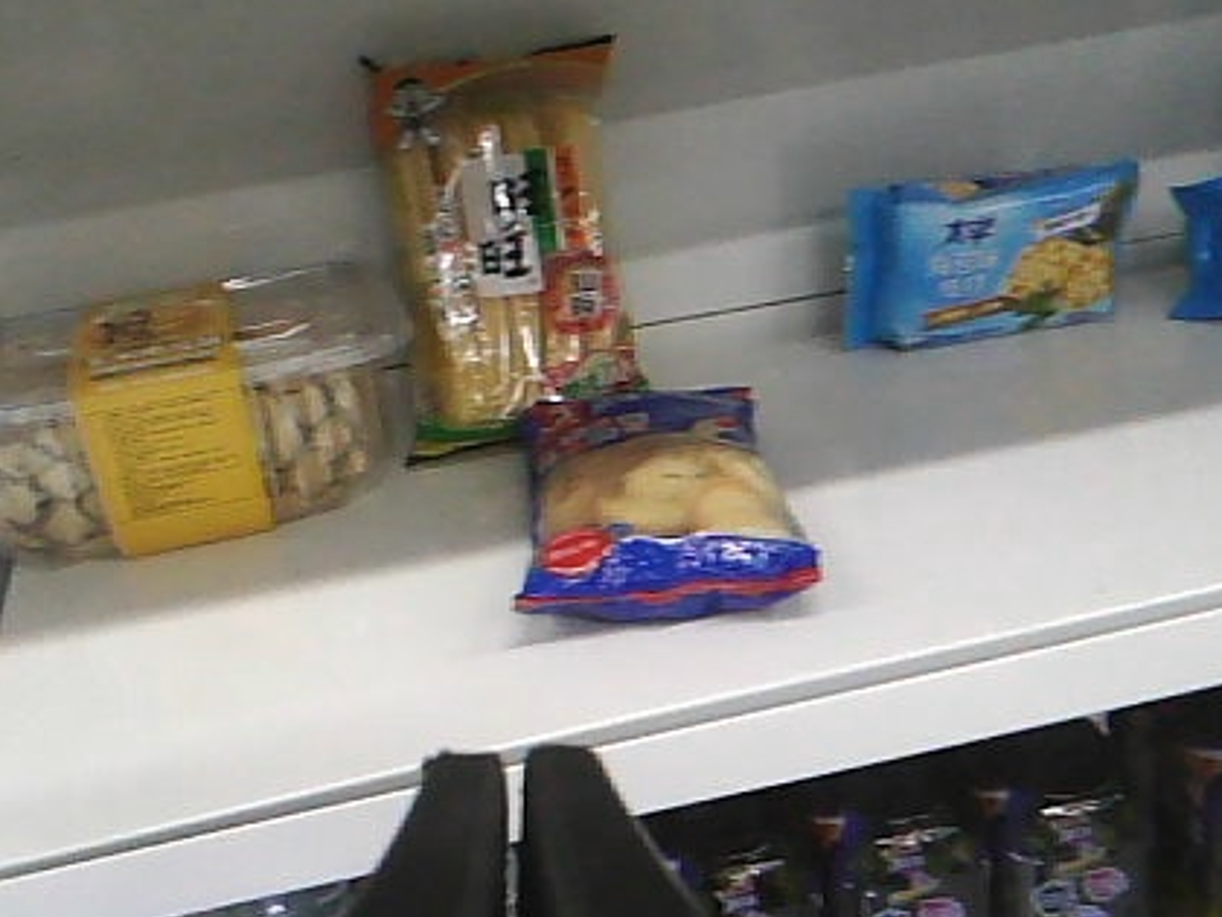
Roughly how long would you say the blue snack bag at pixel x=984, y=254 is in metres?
about 0.144 m
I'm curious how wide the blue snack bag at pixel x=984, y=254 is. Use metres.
about 0.085 m
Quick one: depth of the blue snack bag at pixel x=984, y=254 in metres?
about 0.767 m
